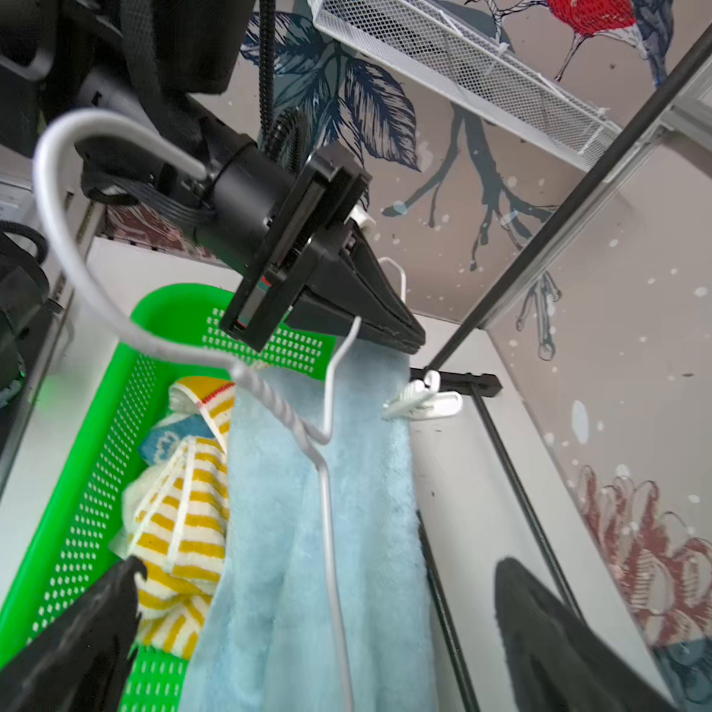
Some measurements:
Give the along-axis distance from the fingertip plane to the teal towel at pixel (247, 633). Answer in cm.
That'd be 9.6cm.
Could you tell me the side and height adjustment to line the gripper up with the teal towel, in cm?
Needs 4.8cm to the left and 18.6cm down to point at the teal towel.
